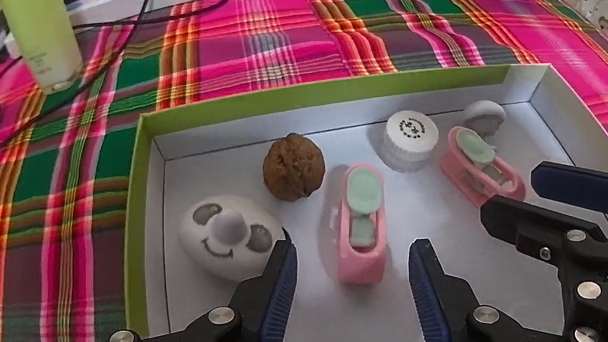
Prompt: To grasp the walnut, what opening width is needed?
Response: The real width of the walnut is roughly 2.7 cm.

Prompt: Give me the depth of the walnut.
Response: The walnut sits 14.4 cm from the camera.

